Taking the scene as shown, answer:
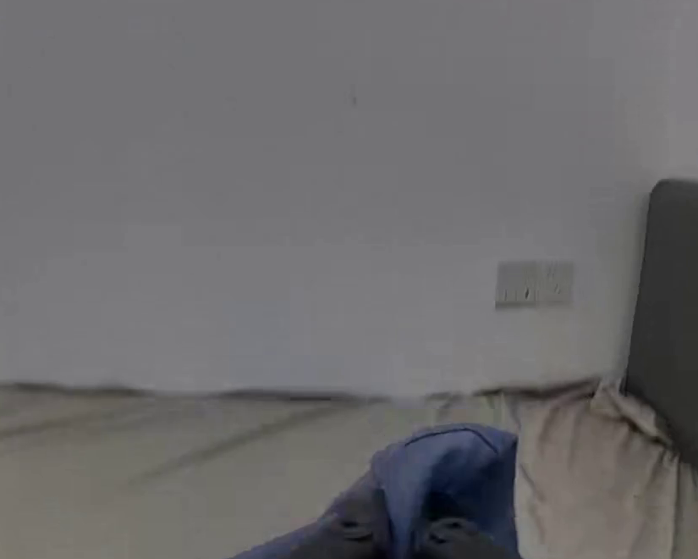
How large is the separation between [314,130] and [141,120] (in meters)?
0.35

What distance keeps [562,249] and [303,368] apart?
0.61 m

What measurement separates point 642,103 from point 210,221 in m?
0.94

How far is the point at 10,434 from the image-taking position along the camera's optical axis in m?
0.86

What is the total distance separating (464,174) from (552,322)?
1.244ft

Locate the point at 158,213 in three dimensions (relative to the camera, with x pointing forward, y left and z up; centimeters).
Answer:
(94.4, 39.3, 13.8)

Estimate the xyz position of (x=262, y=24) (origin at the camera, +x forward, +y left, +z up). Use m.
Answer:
(0.842, 0.174, 0.488)

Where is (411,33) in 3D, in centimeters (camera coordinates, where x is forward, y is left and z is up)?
(84.1, -11.0, 47.1)

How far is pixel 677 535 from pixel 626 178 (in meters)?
0.71

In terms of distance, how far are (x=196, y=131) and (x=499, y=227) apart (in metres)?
0.63

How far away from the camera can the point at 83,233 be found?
3.138 feet

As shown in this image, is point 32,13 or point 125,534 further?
point 32,13

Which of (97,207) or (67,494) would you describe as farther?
(97,207)

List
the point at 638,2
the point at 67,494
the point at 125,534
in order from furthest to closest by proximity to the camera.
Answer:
1. the point at 638,2
2. the point at 67,494
3. the point at 125,534

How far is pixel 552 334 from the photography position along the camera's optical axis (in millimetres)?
997

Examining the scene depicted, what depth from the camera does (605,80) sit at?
0.85 metres

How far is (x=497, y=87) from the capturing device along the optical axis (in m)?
0.86

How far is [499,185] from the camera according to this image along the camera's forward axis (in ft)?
3.00

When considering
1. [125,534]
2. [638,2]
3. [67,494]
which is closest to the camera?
[125,534]

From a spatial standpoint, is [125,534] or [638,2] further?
[638,2]

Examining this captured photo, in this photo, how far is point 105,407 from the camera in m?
0.98

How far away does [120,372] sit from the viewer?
1.04 meters

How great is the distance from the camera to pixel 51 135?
2.953ft
